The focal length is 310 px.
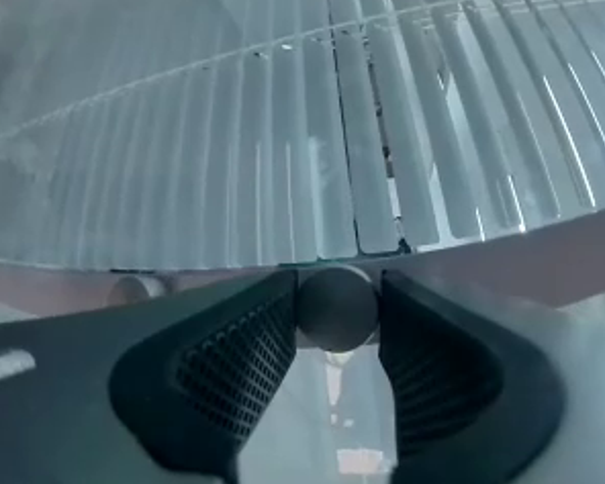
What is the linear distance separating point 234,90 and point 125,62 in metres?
0.14

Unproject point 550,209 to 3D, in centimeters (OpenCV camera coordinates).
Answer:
(11.4, -0.7, 12.0)

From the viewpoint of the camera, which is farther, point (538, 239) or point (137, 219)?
point (137, 219)

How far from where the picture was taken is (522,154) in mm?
128

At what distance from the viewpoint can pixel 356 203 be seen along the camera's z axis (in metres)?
0.15

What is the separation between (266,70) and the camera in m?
0.18

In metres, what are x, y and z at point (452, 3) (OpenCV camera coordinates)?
(0.101, -0.153, 0.148)

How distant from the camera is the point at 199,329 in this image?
0.234ft

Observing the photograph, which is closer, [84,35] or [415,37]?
[415,37]

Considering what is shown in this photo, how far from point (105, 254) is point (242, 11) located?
0.21m

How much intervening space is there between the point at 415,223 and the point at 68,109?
0.32 m

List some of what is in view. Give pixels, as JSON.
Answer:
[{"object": "small round grey knob", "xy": [340, 317]}]

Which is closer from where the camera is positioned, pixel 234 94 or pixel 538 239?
pixel 538 239

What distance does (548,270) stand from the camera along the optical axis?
0.11 metres

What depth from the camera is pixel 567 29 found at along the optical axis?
0.12 metres

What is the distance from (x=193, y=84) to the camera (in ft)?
0.67

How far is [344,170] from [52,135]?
0.936ft

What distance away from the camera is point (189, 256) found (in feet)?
0.58
